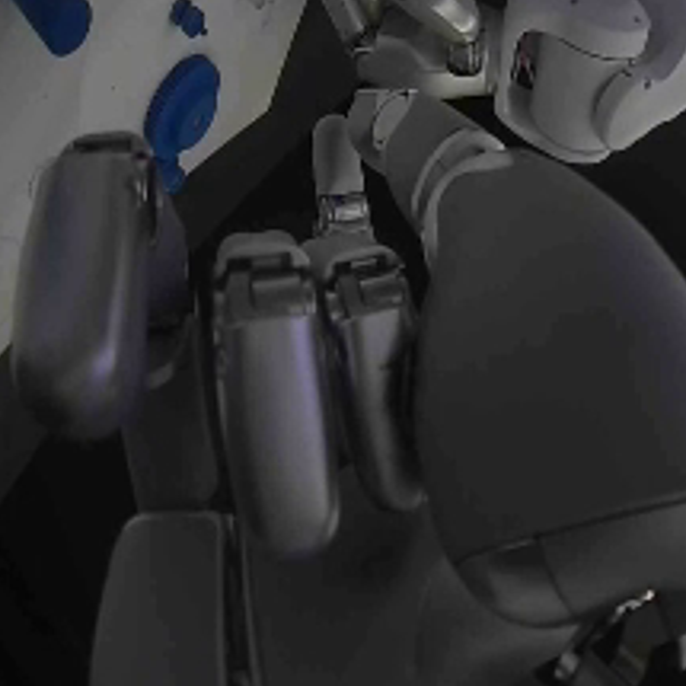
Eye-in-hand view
**The point at (x=173, y=183) is how far from the camera?**
About 287mm.

**How far from the camera would you say the point at (x=234, y=4) is?**
About 245mm.

**Which is closer to the camera if you compare the point at (x=269, y=20) and the point at (x=119, y=110)?**
The point at (x=119, y=110).

**How far is it from the point at (x=132, y=27) over to the point at (x=234, y=4)?**
About 87mm.

**depth of the point at (x=658, y=164)**
About 834mm.

**how far away is the point at (x=132, y=27) from the camera in this shot**
About 185mm.

